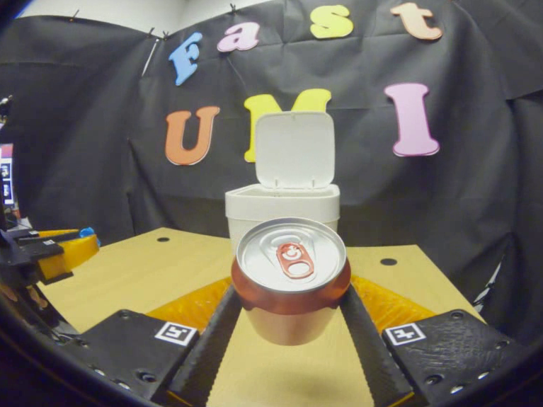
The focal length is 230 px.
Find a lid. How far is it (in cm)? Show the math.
Position in the image: (295, 133)
Edge pixels: (255, 150), (334, 150)
Size in pixels = 334 - 255 = 79 px
Actual size ≈ 18.5 cm
Distance from the camera = focal length · actual size / size in pixels = 230 · 18.5 / 79 = 53.9 cm
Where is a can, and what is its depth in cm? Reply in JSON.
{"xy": [289, 266], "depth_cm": 10.1}
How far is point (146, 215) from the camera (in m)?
0.990
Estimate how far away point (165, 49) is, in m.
0.994
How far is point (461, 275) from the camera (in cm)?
62.0
